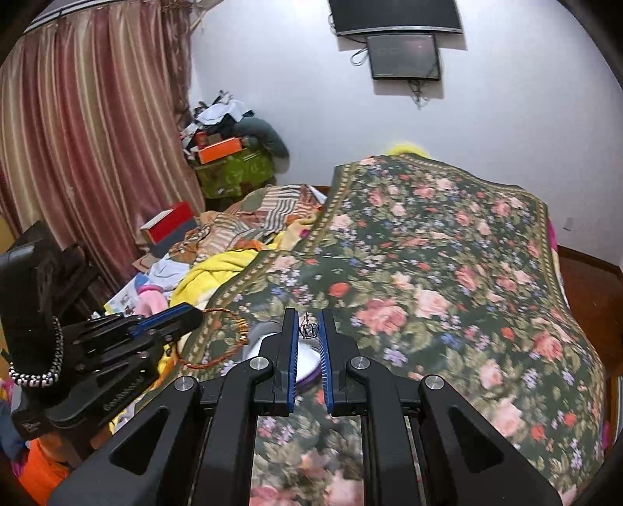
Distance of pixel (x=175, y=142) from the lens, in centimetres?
roughly 149.1 centimetres

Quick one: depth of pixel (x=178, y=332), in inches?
roughly 6.0 inches

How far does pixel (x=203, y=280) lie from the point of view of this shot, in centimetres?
roughly 51.4 centimetres

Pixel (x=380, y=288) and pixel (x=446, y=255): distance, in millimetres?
roughly 187 millimetres

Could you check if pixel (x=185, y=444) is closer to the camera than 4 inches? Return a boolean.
true

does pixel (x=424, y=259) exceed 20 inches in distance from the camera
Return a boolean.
false

